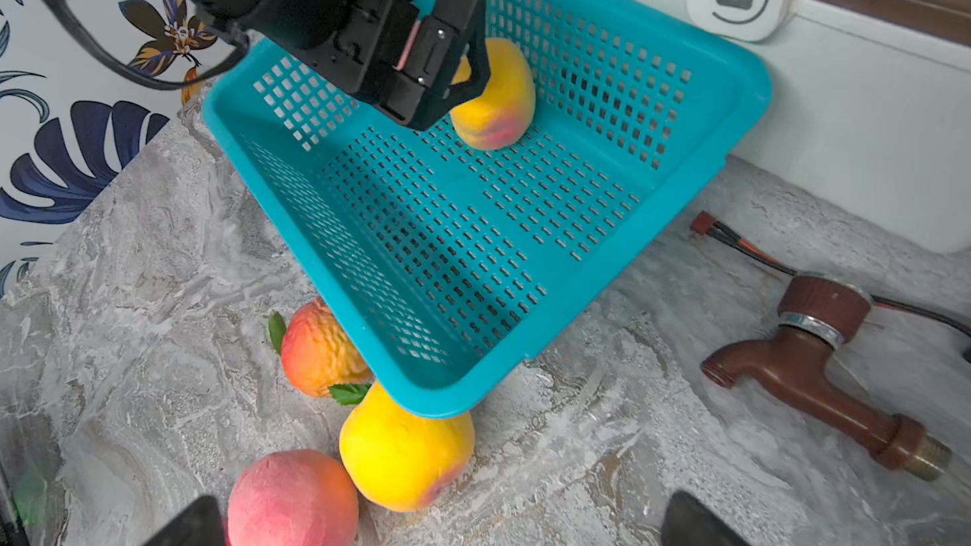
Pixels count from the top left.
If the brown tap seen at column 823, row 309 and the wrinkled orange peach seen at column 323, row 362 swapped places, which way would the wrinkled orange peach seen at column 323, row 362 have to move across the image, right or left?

right

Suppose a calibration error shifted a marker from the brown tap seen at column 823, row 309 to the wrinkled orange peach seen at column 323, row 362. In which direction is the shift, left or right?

left

